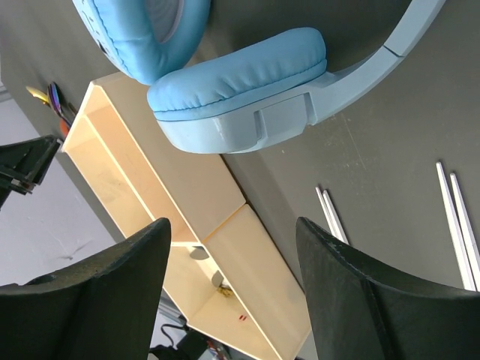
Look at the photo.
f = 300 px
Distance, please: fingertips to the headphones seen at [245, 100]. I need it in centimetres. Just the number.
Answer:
6.0
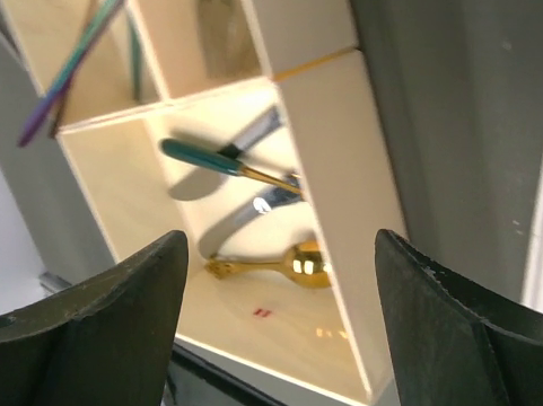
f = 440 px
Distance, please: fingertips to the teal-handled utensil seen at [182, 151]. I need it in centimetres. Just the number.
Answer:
20.2
